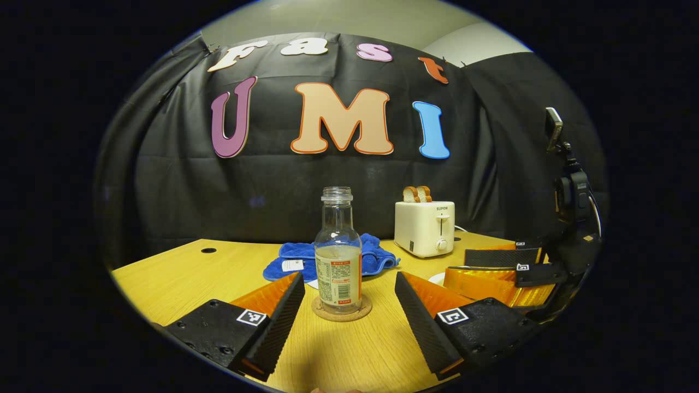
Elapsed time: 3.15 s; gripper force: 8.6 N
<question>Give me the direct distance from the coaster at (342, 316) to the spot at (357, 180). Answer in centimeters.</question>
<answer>Approximately 44.8 cm</answer>
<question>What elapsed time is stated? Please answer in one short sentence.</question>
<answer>The stated elapsed time is 3.15 s.</answer>
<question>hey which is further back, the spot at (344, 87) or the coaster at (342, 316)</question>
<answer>The spot at (344, 87)</answer>
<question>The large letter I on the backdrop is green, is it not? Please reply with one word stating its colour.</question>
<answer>Blue</answer>
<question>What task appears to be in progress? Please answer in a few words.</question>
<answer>Handling a bottle on a coaster</answer>
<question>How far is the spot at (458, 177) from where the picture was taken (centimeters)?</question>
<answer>Approximately 60.8 cm</answer>
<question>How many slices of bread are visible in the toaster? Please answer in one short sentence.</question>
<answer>There are two slices of bread in the toaster.</answer>
